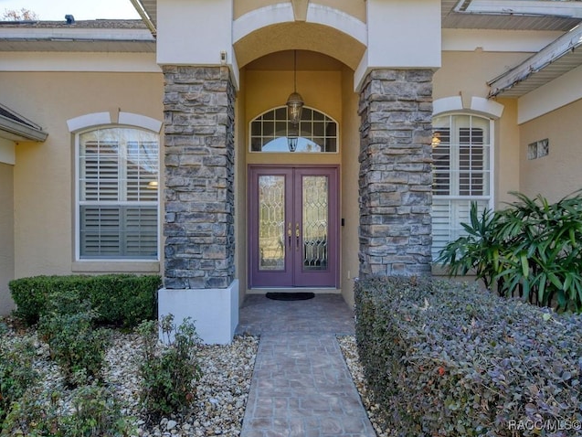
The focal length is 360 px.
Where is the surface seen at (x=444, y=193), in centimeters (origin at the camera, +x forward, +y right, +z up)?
(548, 233, 38)

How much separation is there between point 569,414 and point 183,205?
383 cm

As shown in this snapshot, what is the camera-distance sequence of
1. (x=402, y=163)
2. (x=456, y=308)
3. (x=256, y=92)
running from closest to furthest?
(x=456, y=308) → (x=402, y=163) → (x=256, y=92)

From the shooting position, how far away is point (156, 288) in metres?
5.00

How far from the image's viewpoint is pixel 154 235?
584 cm

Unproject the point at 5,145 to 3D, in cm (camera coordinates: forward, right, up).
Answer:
(545, -430, 110)

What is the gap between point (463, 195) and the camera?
5480 millimetres

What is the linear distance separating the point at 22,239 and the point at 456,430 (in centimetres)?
647

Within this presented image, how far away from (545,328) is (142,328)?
8.97ft

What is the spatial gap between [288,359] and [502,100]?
15.7ft

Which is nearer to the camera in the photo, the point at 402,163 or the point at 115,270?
the point at 402,163

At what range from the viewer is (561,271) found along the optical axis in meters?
3.71

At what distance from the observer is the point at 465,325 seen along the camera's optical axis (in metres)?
2.07

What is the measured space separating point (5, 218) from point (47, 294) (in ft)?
5.52

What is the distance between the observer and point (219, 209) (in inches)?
168

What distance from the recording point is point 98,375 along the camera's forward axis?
10.9ft

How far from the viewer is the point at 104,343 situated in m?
3.36

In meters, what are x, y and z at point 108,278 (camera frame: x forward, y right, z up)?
(5.01, -2.53, -0.83)

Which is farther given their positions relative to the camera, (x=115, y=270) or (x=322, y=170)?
(x=322, y=170)

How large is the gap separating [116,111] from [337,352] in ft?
15.8

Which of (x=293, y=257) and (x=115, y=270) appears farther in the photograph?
(x=293, y=257)

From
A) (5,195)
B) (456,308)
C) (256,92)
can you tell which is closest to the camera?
(456,308)

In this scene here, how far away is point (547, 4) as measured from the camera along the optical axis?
5.09 m
